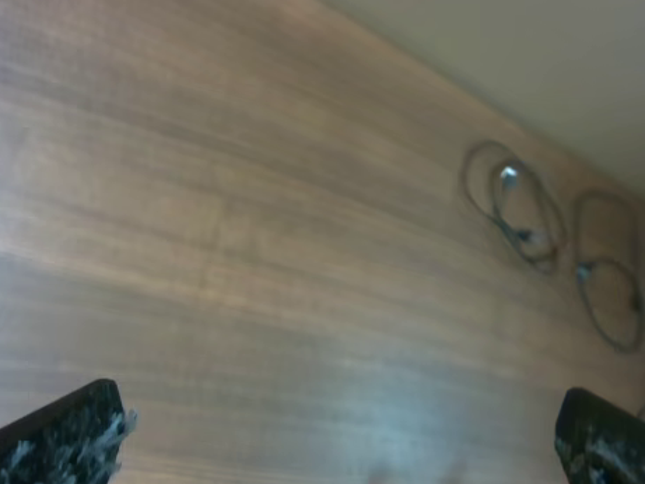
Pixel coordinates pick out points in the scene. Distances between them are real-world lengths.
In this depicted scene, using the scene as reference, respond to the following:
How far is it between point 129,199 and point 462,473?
446 mm

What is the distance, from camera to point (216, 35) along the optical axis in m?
0.465

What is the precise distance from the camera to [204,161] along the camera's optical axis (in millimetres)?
431

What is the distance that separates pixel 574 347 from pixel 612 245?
0.731 feet

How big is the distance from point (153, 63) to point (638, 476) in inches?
18.11

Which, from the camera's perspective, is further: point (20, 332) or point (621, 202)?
point (621, 202)

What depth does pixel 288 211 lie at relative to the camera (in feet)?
1.513

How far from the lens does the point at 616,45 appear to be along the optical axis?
531 mm

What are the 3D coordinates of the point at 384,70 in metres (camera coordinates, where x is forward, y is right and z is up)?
(0.568, 0.078, 0.215)

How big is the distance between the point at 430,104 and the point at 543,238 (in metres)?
0.262

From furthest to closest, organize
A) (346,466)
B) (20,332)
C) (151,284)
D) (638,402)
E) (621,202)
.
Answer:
1. (621,202)
2. (638,402)
3. (346,466)
4. (151,284)
5. (20,332)

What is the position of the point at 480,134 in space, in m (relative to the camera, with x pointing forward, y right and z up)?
(0.632, 0.224, 0.151)

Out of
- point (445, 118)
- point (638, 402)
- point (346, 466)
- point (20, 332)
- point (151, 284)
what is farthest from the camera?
point (638, 402)

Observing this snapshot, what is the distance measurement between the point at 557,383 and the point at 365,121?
17.28 inches

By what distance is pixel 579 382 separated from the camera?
626 mm

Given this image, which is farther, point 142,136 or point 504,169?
point 504,169

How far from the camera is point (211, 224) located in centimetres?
42.0

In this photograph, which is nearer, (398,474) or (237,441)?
(237,441)

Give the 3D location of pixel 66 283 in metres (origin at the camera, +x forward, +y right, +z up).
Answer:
(0.356, -0.196, -0.032)

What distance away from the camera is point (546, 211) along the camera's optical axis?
0.670 meters

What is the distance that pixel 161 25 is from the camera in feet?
1.439

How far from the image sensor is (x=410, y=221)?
0.536 metres

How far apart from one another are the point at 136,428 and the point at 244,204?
0.210 meters
